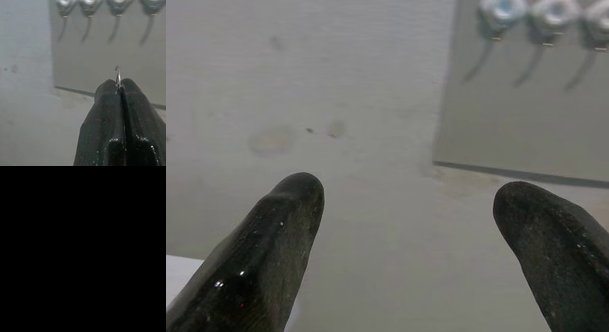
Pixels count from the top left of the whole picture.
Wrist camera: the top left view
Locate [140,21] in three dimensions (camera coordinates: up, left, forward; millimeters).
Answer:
(104, -96, 271)

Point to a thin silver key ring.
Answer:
(118, 77)

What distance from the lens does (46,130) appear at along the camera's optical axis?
1.557 feet

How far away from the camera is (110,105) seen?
2.71 inches

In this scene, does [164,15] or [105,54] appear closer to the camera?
[164,15]

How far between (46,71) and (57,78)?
0.120ft

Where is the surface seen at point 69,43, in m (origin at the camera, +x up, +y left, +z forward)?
(0.085, 0.028, 0.359)

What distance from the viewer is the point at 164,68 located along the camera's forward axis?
0.270 m

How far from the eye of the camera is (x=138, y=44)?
0.282 meters

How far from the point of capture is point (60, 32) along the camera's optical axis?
0.365m

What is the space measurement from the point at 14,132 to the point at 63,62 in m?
0.312

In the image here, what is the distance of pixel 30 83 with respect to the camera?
46.1 cm

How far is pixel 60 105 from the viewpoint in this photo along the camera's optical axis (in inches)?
16.67

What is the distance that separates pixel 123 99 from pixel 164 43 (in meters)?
0.229

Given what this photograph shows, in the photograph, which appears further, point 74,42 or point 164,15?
point 74,42

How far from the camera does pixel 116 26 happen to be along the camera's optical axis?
11.60 inches

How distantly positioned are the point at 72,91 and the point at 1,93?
264 mm

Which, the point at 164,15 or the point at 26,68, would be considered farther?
the point at 26,68
